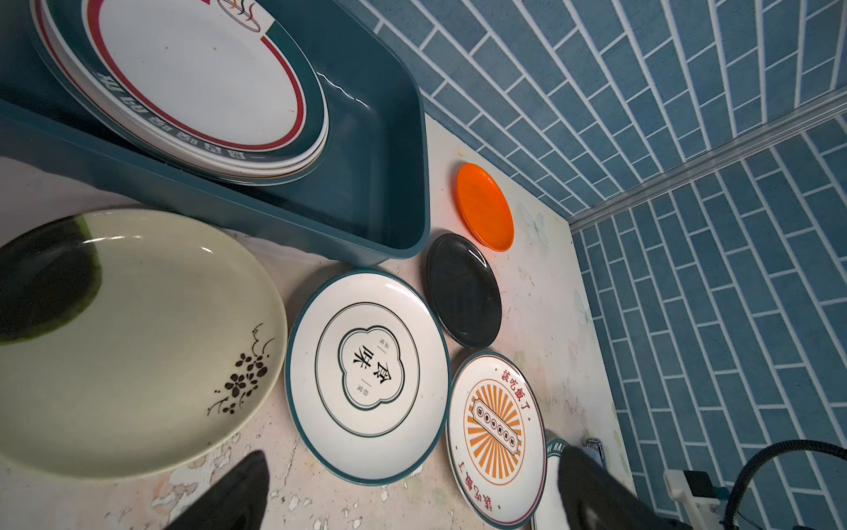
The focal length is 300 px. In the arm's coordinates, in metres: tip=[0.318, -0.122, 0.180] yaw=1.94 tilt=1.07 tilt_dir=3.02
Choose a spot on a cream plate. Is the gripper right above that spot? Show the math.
Cream plate: at (142, 326)
Going straight down, the gripper lands at: (251, 448)
Error right in the picture ~ -0.079 m
Error up in the picture ~ 0.067 m
Picture right, in the arm's axes = (cos(yaw), sin(yaw)) = (cos(1.94), sin(1.94)) = (-0.361, 0.933)
Picture up, in the arm's axes = (-sin(yaw), cos(yaw)) = (-0.933, -0.361)
Move = error right * picture right + error up * picture up = -0.079 * (-0.361, 0.933) + 0.067 * (-0.933, -0.361) = (-0.034, -0.098) m
New position = tip + move = (0.318, -0.122) + (-0.034, -0.098) = (0.284, -0.220) m
Length of the move = sqrt((-0.034)**2 + (-0.098)**2) = 0.104 m
Lined up (within 0.02 m)? 0.104 >= 0.02, so no
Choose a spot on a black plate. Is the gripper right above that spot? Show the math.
Black plate: at (463, 291)
Going straight down, the gripper lands at: (251, 448)
Error right in the picture ~ 0.235 m
Error up in the picture ~ 0.175 m
Picture right, in the arm's axes = (cos(yaw), sin(yaw)) = (cos(1.94), sin(1.94)) = (-0.361, 0.933)
Picture up, in the arm's axes = (-sin(yaw), cos(yaw)) = (-0.933, -0.361)
Move = error right * picture right + error up * picture up = 0.235 * (-0.361, 0.933) + 0.175 * (-0.933, -0.361) = (-0.248, 0.156) m
New position = tip + move = (0.318, -0.122) + (-0.248, 0.156) = (0.070, 0.034) m
Length of the move = sqrt((-0.248)**2 + 0.156**2) = 0.293 m
Lined up (within 0.02 m)? 0.293 >= 0.02, so no
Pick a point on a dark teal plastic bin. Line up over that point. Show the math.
Dark teal plastic bin: at (351, 214)
Going straight down, the gripper lands at: (251, 448)
Error right in the picture ~ 0.055 m
Error up in the picture ~ 0.211 m
Picture right, in the arm's axes = (cos(yaw), sin(yaw)) = (cos(1.94), sin(1.94)) = (-0.361, 0.933)
Picture up, in the arm's axes = (-sin(yaw), cos(yaw)) = (-0.933, -0.361)
Move = error right * picture right + error up * picture up = 0.055 * (-0.361, 0.933) + 0.211 * (-0.933, -0.361) = (-0.217, -0.025) m
New position = tip + move = (0.318, -0.122) + (-0.217, -0.025) = (0.101, -0.147) m
Length of the move = sqrt((-0.217)**2 + (-0.025)**2) = 0.218 m
Already lined up (within 0.02 m)? 0.218 >= 0.02, so no
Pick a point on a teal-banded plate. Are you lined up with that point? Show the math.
Teal-banded plate: at (198, 72)
Going straight down, the gripper lands at: (251, 448)
Error right in the picture ~ -0.098 m
Error up in the picture ~ 0.254 m
Picture right, in the arm's axes = (cos(yaw), sin(yaw)) = (cos(1.94), sin(1.94)) = (-0.361, 0.933)
Picture up, in the arm's axes = (-sin(yaw), cos(yaw)) = (-0.933, -0.361)
Move = error right * picture right + error up * picture up = -0.098 * (-0.361, 0.933) + 0.254 * (-0.933, -0.361) = (-0.202, -0.183) m
New position = tip + move = (0.318, -0.122) + (-0.202, -0.183) = (0.116, -0.305) m
Length of the move = sqrt((-0.202)**2 + (-0.183)**2) = 0.273 m
Lined up (within 0.02 m)? 0.273 >= 0.02, so no
